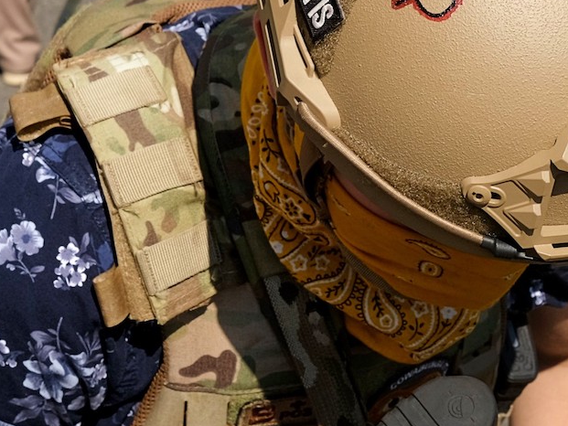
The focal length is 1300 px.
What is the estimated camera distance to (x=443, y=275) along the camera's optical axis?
4.62 feet

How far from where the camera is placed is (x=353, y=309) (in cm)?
151

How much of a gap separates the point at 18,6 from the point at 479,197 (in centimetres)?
391

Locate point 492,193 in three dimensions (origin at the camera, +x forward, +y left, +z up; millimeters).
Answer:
(1262, -205, 19)

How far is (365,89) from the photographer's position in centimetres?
129

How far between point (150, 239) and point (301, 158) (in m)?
0.19

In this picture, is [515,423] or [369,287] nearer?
[369,287]

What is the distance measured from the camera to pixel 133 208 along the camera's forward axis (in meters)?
1.45

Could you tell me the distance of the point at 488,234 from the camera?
4.24ft

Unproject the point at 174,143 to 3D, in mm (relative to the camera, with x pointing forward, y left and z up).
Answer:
(1508, 124, 81)

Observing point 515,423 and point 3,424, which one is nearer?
point 3,424

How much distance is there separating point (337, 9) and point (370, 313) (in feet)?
1.26

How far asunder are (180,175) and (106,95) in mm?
123

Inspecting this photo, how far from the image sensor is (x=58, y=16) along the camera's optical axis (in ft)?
18.1

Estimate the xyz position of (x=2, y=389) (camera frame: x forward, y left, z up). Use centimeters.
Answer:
(142, 29, -19)

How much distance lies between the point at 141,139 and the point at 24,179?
0.13 meters

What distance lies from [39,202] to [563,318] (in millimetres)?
847

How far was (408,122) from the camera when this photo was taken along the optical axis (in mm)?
1271

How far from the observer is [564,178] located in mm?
1252

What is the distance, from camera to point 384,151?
130cm
